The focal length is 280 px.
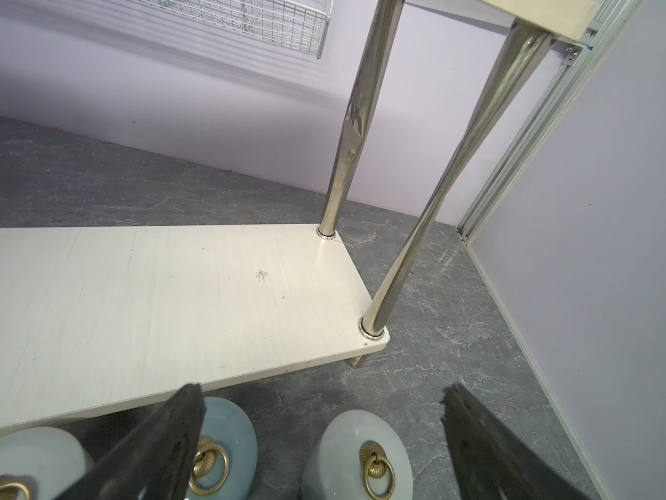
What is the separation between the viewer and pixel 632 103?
0.42 metres

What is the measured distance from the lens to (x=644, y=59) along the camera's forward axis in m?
0.42

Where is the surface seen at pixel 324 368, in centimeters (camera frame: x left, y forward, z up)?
(1.1, 35.2, -13.7)

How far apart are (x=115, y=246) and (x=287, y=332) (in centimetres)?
21.8

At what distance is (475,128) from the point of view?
0.18m

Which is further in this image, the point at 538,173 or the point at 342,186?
the point at 538,173

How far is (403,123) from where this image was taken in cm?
57.1

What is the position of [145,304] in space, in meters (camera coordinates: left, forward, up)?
(0.187, 0.270, -0.050)

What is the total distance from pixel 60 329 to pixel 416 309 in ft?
1.46

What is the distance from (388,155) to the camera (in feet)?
2.00

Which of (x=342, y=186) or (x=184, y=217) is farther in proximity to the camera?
(x=184, y=217)

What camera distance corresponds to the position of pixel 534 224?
1.793 ft

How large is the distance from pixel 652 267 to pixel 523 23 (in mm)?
400

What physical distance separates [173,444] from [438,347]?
16.24 inches

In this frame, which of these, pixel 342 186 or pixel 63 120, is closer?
pixel 342 186

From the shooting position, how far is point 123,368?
22.6cm

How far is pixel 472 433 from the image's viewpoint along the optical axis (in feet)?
0.26

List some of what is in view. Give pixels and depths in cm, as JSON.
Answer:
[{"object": "pale canister", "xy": [341, 450], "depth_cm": 21.7}]
